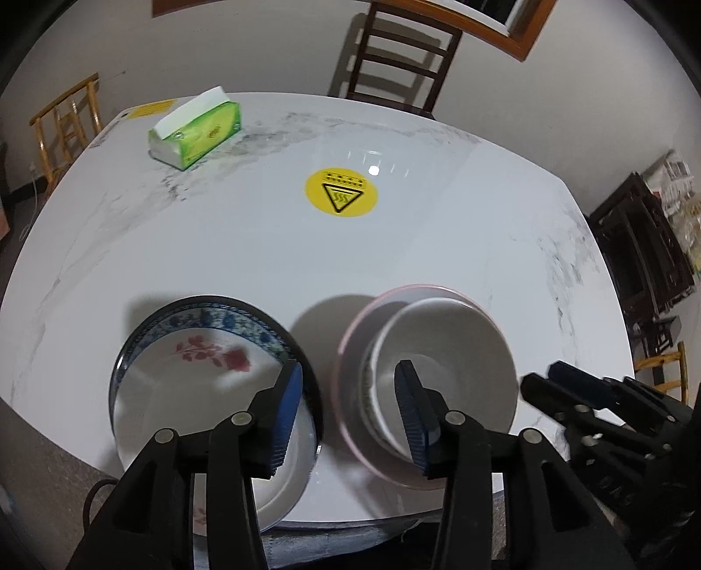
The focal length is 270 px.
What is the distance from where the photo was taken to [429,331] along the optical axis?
7.57 inches

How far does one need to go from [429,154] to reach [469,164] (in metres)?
0.095

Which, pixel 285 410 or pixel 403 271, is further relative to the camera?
pixel 403 271

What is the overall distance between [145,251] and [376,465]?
32.5cm

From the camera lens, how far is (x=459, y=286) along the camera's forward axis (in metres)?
0.314

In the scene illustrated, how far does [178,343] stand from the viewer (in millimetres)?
193

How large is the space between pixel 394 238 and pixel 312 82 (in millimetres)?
988

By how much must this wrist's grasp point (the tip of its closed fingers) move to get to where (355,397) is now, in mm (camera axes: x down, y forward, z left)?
(27, 30, -4)

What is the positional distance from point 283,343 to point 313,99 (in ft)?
1.708

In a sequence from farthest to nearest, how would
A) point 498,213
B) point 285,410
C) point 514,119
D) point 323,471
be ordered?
point 514,119 → point 498,213 → point 323,471 → point 285,410

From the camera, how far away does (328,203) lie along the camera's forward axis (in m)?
0.329

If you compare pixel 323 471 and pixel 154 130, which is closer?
pixel 323 471

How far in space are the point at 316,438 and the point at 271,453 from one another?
0.128 meters

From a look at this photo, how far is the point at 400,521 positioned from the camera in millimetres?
206

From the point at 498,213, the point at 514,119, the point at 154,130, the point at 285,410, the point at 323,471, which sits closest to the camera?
the point at 285,410

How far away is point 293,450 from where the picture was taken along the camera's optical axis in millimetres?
175

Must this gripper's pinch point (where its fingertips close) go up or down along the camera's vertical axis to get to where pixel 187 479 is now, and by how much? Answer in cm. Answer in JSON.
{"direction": "down", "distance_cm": 2.0}

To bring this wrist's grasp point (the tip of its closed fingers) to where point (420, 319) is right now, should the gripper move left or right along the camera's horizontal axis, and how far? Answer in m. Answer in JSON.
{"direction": "right", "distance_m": 0.050}

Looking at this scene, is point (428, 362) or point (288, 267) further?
point (288, 267)

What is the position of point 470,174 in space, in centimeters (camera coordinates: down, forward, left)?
(-23.5, 43.8, -23.2)

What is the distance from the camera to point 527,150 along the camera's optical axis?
109.7 cm

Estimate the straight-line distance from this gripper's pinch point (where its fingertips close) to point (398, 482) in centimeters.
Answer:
8.6

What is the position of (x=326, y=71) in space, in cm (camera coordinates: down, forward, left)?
(-91.5, 80.1, 9.1)

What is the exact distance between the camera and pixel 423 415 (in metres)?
0.081

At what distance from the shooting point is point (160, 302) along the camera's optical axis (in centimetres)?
23.3

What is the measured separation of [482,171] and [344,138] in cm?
28.4

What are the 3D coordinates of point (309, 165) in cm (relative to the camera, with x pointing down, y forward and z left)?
(-19.2, 35.5, 5.7)
